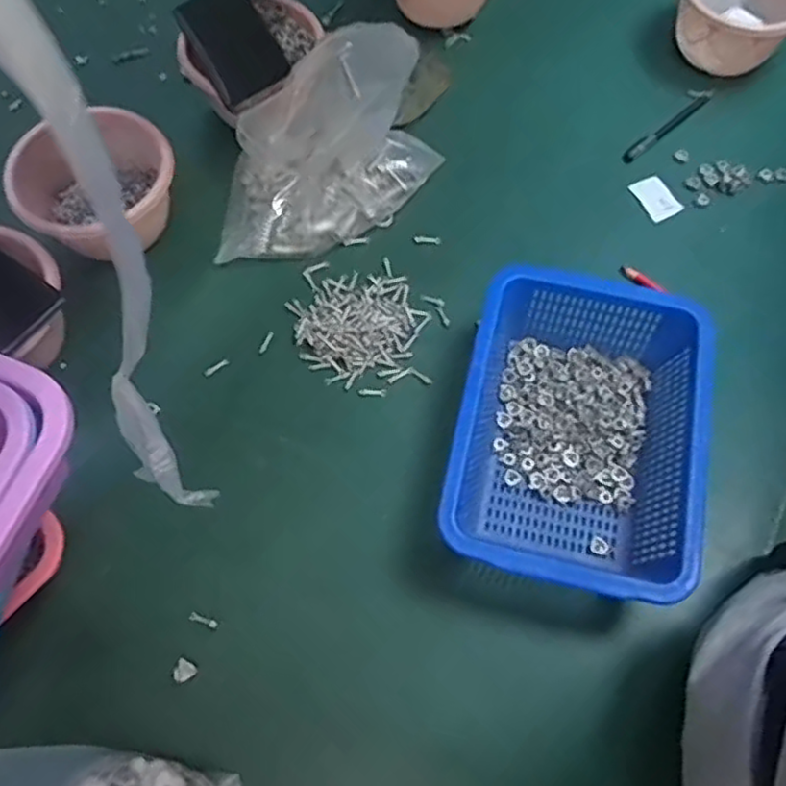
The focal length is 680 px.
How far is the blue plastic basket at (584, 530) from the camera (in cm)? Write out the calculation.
Edges: (624, 282), (559, 585)
True size: about 26.7 cm
Size in the image = sqrt((624 - 559)^2 + (585 - 282)^2) = 310 px
Depth = focal length * true size / size in the image = 680 * 26.7 / 310 = 58.6 cm
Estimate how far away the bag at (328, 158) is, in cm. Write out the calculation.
Edges: (219, 245), (420, 56)
True size: about 27.3 cm
Size in the image = sqrt((420 - 219)^2 + (245 - 56)^2) = 276 px
Depth = focal length * true size / size in the image = 680 * 27.3 / 276 = 67.3 cm
